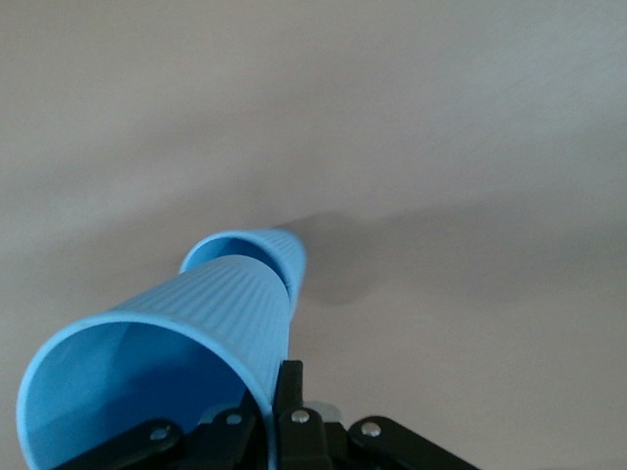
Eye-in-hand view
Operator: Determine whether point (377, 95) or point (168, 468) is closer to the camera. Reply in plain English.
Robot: The closer one is point (168, 468).
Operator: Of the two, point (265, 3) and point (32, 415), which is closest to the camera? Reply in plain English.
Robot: The closer one is point (32, 415).
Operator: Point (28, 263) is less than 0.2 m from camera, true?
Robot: Nope.
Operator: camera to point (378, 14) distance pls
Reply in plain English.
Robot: I'd say 0.347 m.
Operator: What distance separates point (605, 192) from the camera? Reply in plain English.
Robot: Roughly 0.339 m.
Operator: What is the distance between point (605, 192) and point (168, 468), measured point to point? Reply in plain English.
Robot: Roughly 0.367 m in a straight line.
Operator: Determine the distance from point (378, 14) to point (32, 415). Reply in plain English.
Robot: Straight line: 0.350 m.
